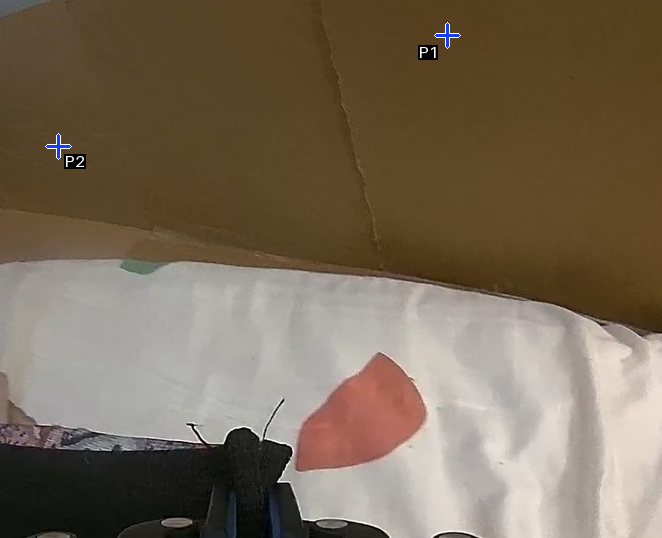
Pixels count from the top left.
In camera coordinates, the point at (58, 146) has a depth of 49 cm.
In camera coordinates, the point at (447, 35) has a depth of 29 cm.
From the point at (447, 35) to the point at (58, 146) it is 38 cm.
